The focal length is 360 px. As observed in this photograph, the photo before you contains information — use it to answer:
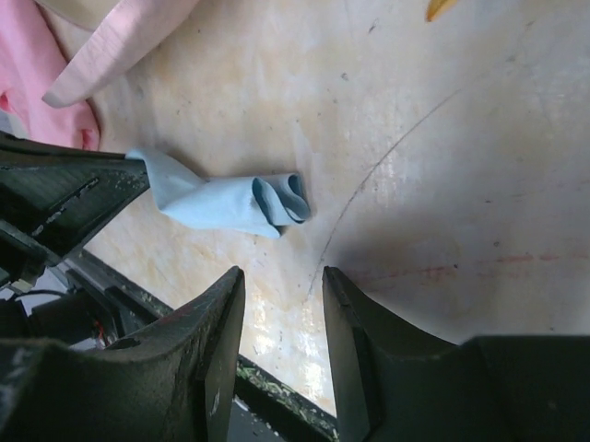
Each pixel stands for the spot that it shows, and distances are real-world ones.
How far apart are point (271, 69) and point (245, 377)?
0.208 m

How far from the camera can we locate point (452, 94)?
10.0 centimetres

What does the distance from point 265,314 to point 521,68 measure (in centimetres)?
15.7

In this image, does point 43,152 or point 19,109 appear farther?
point 19,109

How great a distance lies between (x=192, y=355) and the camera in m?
0.068

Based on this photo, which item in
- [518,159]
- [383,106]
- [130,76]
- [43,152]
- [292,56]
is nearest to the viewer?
[518,159]

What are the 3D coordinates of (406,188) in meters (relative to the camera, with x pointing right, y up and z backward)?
(0.036, 0.012, -0.117)

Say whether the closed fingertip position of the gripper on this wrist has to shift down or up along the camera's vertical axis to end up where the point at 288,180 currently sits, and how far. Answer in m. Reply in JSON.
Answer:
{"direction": "up", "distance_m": 0.038}

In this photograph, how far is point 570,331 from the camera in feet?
0.310

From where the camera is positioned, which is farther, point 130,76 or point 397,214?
point 130,76

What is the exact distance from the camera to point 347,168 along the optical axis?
13.2cm

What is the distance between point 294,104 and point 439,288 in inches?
3.40

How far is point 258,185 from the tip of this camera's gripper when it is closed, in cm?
3.8

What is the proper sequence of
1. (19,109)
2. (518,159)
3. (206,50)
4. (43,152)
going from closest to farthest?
1. (518,159)
2. (206,50)
3. (43,152)
4. (19,109)

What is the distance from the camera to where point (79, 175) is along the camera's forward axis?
209mm

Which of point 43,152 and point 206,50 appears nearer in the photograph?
point 206,50

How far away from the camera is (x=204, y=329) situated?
0.083m

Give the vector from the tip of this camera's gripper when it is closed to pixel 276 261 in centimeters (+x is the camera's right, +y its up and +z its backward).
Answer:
(-0.5, 0.2, -2.8)

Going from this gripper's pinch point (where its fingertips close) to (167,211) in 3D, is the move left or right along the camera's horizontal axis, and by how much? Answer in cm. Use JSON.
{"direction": "left", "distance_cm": 6.3}

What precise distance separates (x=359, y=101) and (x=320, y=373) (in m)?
0.128

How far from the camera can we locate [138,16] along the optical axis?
11.6cm

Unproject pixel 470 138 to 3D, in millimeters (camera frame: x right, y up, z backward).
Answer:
(49, 24, -99)

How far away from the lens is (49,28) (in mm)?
319

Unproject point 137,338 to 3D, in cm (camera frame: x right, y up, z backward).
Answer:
(-3.3, -2.4, -7.6)

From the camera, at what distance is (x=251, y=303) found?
0.204 meters

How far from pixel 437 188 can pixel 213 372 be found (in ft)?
0.268

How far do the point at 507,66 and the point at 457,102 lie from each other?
0.046 ft
